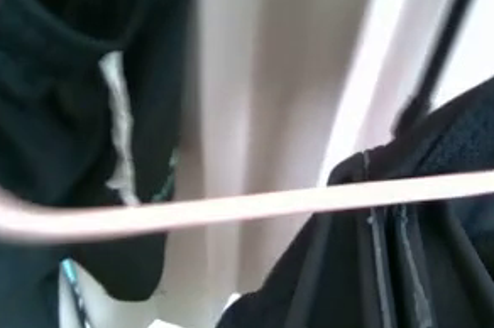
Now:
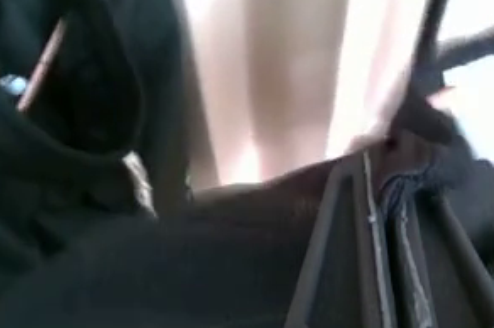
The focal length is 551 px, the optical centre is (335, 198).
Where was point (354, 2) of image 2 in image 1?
[374, 4]
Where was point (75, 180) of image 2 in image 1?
[45, 62]
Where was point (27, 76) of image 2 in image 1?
out of view
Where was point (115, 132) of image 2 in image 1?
[103, 35]
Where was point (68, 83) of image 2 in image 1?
out of view
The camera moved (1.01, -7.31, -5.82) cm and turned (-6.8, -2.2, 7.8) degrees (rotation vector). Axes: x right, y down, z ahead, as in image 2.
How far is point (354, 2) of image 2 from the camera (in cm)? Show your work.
Match in image 1: (374, 4)
Lens distortion: small
Without the rotation = (374, 4) rotated by (6.8, 2.2, -7.8) degrees = (365, -79)
Disparity in y = -79 − 2 = -81 px
Pixels from centre = -79 − 198 = -277 px
Depth = (focal length × move down − pixels from centre × move ahead) / disparity = (551 × (-7.31) − (-277) × (-5.82)) / (-81) = (-4027.81 − 1612.14) / (-81) = -5639.95 / (-81) = 69.6 cm
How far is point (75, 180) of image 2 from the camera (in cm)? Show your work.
Match in image 1: (45, 62)
Lens distortion: small
Without the rotation = (45, 62) rotated by (6.8, 2.2, -7.8) degrees = (42, 34)
Disparity in y = 34 − 180 = -146 px
Pixels from centre = 34 − 198 = -164 px
Depth = (focal length × move down − pixels from centre × move ahead) / disparity = (551 × (-7.31) − (-164) × (-5.82)) / (-146) = (-4027.81 − 954.48) / (-146) = -4982.29 / (-146) = 34.1 cm
